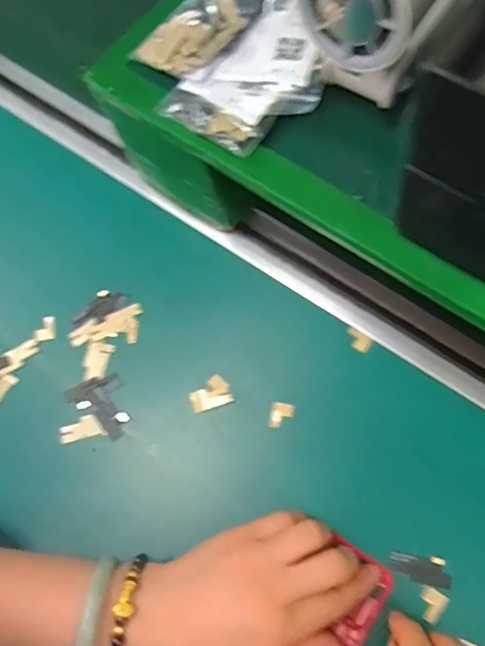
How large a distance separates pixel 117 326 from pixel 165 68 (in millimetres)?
177

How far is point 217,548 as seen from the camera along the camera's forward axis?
0.301m

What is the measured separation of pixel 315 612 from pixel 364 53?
0.294 m

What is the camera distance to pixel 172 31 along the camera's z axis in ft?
1.151

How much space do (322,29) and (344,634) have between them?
331mm

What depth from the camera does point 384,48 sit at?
0.265 metres

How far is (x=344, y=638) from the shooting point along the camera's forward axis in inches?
11.64

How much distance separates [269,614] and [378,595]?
0.078 m

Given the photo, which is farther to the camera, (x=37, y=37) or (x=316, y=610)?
(x=37, y=37)

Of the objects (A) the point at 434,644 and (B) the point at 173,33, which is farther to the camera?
(B) the point at 173,33

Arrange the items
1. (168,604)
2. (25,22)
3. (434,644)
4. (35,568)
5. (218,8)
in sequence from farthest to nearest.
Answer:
(25,22), (218,8), (35,568), (168,604), (434,644)

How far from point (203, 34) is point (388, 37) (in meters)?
0.129

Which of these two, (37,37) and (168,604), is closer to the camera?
(168,604)

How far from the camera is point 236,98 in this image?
32.1cm

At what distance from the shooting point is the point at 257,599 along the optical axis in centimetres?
27.9

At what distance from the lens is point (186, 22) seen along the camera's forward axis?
0.347m

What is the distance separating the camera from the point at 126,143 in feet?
1.364

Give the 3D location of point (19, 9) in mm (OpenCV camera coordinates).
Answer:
(-224, -324, 621)

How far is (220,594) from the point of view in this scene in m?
0.282

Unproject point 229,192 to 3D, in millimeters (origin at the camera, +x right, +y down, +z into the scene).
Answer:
(-6, -88, 380)

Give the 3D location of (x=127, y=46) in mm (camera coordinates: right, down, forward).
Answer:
(-69, -174, 367)

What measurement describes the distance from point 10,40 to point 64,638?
597mm

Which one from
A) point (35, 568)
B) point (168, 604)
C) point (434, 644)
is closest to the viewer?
point (434, 644)
